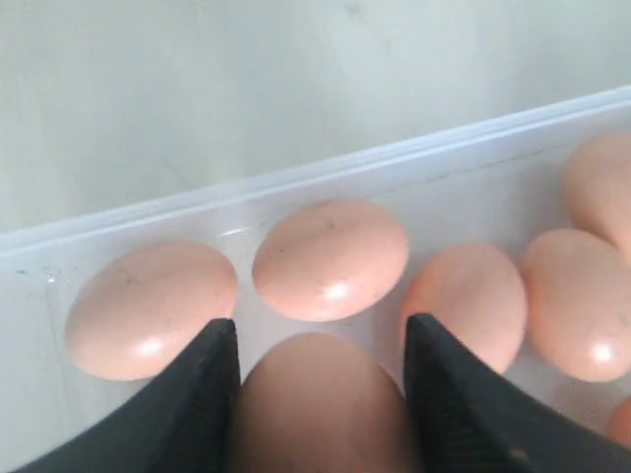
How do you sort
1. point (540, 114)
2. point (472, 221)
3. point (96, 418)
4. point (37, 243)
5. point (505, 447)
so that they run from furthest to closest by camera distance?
point (472, 221) → point (96, 418) → point (540, 114) → point (37, 243) → point (505, 447)

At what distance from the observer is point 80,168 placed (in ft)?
0.657

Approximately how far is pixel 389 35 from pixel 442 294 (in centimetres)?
12.3

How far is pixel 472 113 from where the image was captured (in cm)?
22.4

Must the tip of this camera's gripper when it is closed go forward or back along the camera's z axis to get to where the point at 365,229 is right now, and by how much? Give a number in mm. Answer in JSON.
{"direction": "forward", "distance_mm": 49}

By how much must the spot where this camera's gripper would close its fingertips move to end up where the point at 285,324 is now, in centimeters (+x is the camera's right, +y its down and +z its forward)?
(-1.4, 1.1, 8.2)

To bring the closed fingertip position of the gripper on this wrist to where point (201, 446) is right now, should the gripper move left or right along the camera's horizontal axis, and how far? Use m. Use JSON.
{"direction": "left", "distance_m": 0.022}

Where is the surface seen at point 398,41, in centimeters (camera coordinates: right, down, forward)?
(3.9, -8.0, 22.4)

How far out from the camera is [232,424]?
0.102 meters

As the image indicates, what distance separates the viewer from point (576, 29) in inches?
9.30

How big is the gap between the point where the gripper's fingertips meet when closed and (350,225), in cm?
5.8

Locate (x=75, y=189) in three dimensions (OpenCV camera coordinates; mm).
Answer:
(-97, -11, 199)

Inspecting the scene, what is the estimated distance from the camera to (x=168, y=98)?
0.208m

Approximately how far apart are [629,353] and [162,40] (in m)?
0.220

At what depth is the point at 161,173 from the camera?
8.03 inches

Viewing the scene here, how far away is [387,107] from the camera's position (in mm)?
220

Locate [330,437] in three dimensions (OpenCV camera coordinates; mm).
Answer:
(3, 40, 89)

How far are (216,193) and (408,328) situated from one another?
71 mm

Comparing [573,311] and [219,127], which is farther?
[219,127]

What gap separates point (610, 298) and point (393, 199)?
0.088 m

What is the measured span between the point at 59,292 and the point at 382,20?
0.180 meters

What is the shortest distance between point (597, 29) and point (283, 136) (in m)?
0.163

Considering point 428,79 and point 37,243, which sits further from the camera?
point 428,79

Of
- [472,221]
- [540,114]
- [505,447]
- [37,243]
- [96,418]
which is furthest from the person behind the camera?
[472,221]

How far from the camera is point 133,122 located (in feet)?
0.674

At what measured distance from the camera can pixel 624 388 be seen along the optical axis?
216 mm

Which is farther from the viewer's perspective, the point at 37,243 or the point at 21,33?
the point at 21,33
